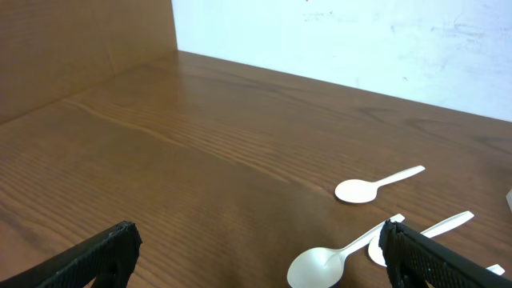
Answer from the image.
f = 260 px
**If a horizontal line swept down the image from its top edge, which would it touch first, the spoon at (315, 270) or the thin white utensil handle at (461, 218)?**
the thin white utensil handle

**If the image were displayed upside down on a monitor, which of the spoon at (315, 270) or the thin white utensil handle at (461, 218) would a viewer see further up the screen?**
the spoon

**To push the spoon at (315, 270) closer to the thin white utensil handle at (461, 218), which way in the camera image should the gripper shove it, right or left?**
right

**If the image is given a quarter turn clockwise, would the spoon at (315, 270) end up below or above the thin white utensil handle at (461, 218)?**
above

